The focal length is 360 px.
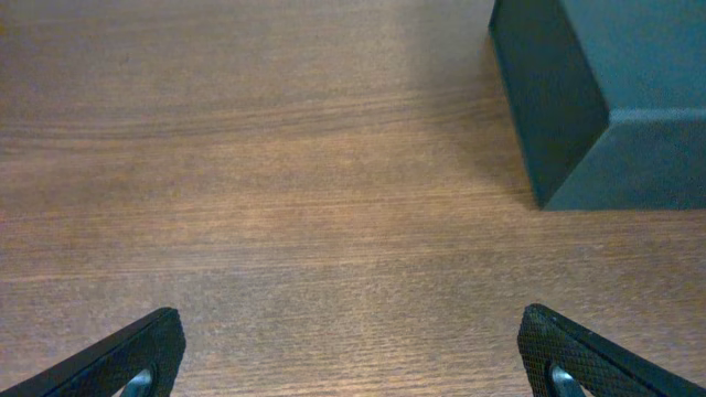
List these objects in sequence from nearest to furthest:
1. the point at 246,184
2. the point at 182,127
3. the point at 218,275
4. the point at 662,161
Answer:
1. the point at 662,161
2. the point at 218,275
3. the point at 246,184
4. the point at 182,127

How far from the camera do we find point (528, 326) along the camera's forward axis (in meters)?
0.09

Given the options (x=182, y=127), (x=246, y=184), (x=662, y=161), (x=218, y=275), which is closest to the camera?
(x=662, y=161)

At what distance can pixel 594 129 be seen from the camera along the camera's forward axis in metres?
0.16

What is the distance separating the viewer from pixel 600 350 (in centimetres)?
6.7

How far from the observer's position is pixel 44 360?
195 mm

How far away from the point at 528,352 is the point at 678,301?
0.537ft

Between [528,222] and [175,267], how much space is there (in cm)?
21.7

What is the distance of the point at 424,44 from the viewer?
0.998 feet

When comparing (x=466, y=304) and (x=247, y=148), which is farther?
(x=247, y=148)

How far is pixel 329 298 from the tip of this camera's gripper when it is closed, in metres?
0.11

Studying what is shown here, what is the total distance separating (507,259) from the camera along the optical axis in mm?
207

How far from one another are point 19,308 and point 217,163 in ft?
0.47

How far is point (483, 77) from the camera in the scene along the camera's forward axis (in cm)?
28.0

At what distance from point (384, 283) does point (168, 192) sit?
16.0 centimetres

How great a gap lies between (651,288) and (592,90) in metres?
0.12

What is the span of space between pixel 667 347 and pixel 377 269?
0.498 feet

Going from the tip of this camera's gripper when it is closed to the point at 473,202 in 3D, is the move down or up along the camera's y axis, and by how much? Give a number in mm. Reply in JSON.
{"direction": "up", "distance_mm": 32}

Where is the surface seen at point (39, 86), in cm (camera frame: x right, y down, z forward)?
(-27.4, -9.8, 30.8)

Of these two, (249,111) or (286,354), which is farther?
(249,111)

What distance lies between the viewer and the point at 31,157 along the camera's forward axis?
0.882 ft

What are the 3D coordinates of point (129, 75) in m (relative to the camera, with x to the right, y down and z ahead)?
(-0.195, -0.108, 0.308)

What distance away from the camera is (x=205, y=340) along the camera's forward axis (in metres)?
0.20

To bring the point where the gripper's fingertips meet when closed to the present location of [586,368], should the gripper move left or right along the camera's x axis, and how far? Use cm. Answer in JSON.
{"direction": "right", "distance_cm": 4.7}

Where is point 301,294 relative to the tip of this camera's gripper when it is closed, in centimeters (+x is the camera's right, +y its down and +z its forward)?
(-2.9, 2.1, 11.0)

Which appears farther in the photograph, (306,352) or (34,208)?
(34,208)

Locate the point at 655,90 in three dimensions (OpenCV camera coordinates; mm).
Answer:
(130, -47, 152)
